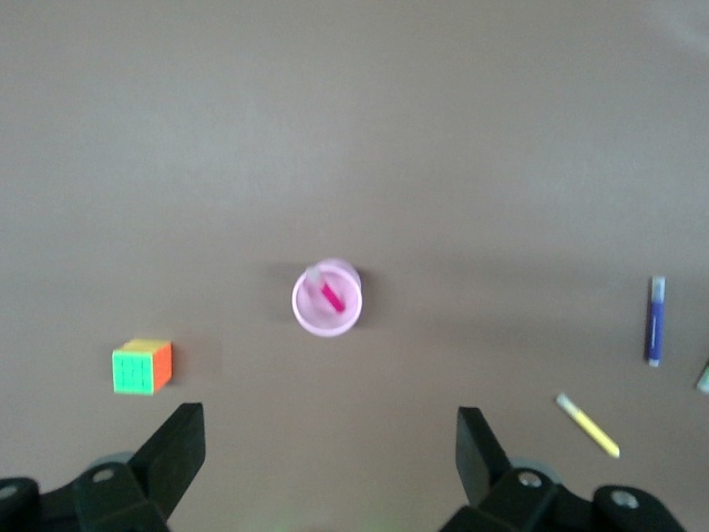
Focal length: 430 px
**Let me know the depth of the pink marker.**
~561 millimetres

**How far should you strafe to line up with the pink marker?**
Left by 47 millimetres

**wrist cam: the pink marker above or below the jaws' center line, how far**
Up by 23 millimetres

